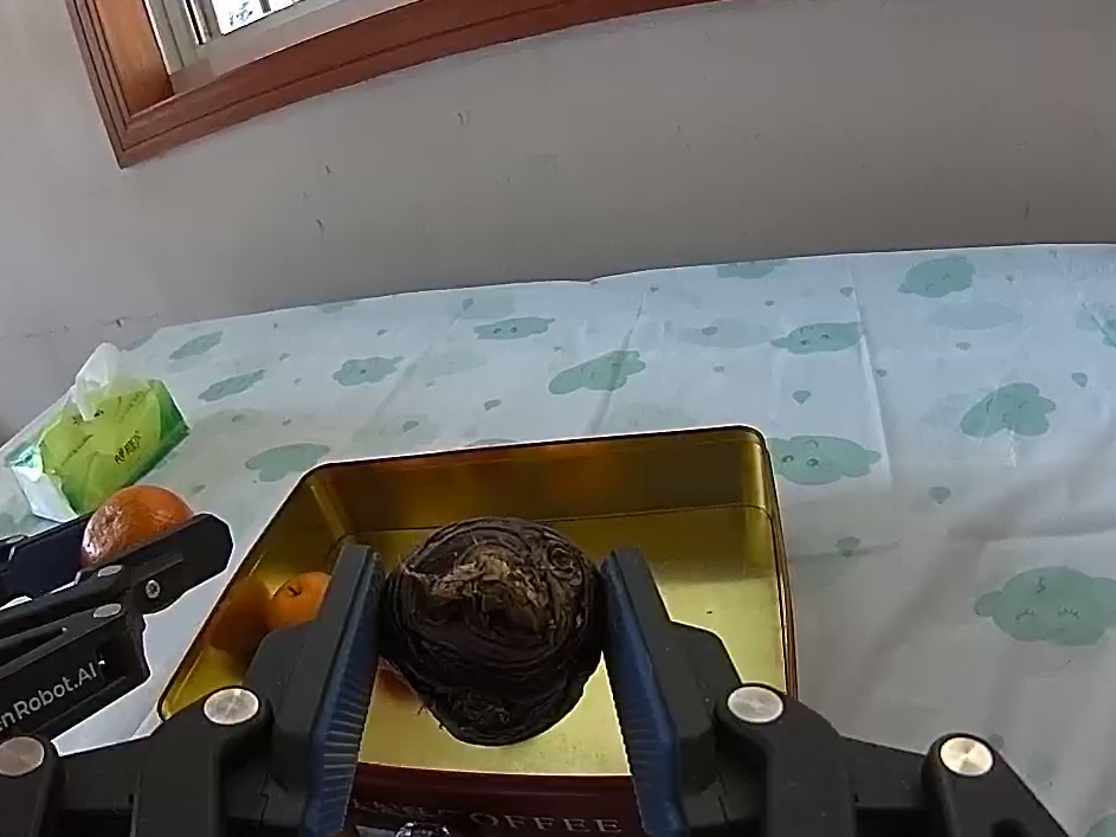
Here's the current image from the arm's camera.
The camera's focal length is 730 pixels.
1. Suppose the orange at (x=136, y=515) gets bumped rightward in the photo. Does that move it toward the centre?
yes
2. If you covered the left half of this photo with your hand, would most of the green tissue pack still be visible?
no
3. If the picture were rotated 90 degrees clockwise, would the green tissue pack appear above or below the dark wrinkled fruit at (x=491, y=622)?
above
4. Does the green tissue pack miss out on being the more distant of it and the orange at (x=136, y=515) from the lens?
no
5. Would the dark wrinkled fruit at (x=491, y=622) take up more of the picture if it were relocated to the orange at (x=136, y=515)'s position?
no
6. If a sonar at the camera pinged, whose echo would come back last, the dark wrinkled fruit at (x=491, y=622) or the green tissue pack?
the green tissue pack
